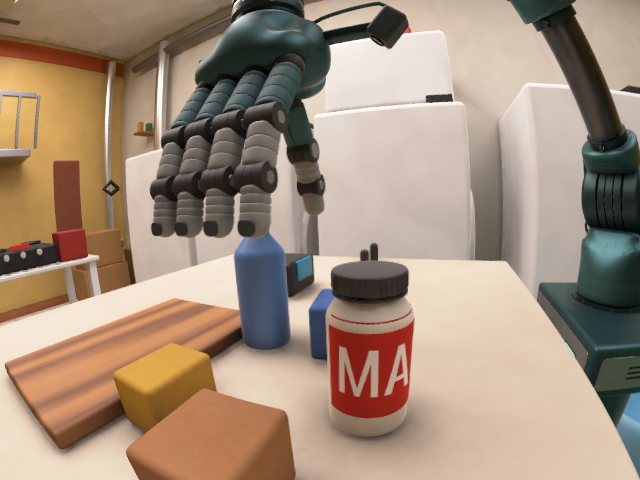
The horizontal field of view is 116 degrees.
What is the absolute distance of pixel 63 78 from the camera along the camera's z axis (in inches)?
99.95

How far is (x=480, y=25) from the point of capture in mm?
1808

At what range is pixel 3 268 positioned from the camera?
42.92 inches

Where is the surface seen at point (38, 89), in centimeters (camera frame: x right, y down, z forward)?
(-318.2, -170.1, 226.6)

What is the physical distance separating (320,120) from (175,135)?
62.13 inches

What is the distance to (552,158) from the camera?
1132mm

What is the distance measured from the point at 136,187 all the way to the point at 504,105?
2.987 metres

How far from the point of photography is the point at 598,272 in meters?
0.380

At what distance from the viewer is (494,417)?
192 mm

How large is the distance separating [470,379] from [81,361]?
1.280 feet

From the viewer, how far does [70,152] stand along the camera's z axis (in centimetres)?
282.6

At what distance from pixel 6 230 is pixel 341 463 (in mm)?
3829

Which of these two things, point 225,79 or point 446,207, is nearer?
point 225,79

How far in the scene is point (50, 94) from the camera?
2429mm

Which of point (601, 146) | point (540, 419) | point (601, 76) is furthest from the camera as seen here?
point (601, 146)

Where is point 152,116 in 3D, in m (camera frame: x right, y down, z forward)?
(-2.002, -1.476, 3.215)

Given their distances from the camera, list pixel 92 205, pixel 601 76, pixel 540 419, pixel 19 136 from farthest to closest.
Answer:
pixel 92 205
pixel 19 136
pixel 601 76
pixel 540 419

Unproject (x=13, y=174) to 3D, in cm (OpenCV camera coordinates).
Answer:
(-324.0, -69.2, 216.7)

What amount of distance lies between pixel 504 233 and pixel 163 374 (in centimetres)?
224.3

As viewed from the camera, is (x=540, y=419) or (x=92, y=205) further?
(x=92, y=205)

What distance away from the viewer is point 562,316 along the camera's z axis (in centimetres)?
39.9

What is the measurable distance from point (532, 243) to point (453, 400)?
4.425 feet

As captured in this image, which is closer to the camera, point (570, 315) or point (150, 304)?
point (570, 315)
